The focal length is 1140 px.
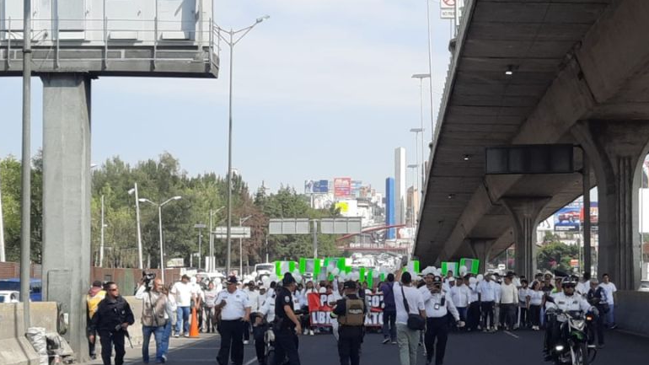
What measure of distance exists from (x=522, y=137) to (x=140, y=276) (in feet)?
89.7

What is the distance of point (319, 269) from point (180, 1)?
2282cm

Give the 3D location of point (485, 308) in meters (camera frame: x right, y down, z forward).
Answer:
(5.10, 4.00, 35.68)

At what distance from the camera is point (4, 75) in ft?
85.3

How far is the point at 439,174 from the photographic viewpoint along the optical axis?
5731 centimetres

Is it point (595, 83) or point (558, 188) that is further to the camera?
point (558, 188)

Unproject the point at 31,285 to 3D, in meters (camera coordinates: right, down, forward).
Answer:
(-10.72, 3.77, 42.24)

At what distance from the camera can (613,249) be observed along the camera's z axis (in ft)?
122

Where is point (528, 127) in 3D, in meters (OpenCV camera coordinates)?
(7.66, -2.06, 42.46)

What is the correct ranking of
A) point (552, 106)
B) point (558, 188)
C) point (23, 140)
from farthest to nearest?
point (558, 188) > point (552, 106) > point (23, 140)

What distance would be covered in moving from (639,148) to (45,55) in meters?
20.5

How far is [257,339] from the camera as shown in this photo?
19.8 meters

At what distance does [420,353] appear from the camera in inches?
1004

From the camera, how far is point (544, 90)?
119 feet

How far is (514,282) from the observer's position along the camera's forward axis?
36508mm

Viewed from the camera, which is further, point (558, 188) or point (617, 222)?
point (558, 188)

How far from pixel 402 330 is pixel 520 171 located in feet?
73.8

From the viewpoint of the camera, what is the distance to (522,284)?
37610 mm

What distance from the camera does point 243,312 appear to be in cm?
2072

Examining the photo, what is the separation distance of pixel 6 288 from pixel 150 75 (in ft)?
66.6

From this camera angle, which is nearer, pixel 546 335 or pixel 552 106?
pixel 546 335

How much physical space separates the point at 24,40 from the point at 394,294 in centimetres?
950

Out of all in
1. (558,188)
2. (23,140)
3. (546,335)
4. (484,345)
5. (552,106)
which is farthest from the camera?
(558,188)
